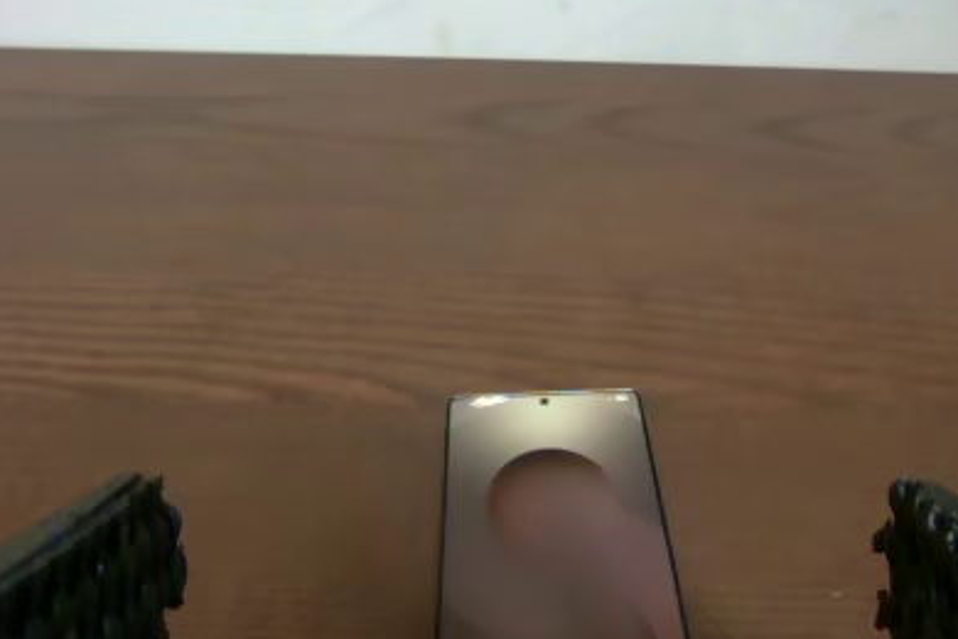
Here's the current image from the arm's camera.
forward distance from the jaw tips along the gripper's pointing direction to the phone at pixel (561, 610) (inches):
4.2
